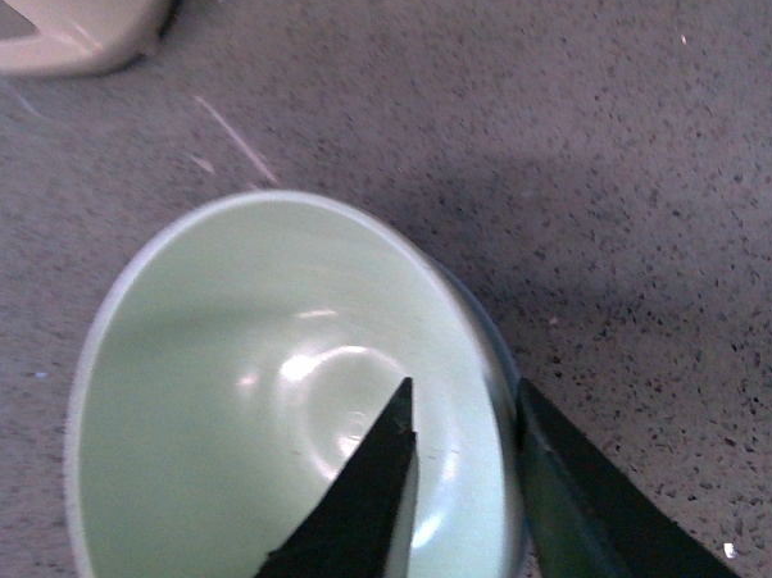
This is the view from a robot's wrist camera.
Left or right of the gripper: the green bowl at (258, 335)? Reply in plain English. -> Left, that's it.
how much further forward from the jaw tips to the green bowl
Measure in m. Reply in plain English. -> It's 0.055 meters.
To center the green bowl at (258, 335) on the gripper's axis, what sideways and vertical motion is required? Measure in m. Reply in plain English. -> It's 0.056 meters to the left and 0.027 meters down.
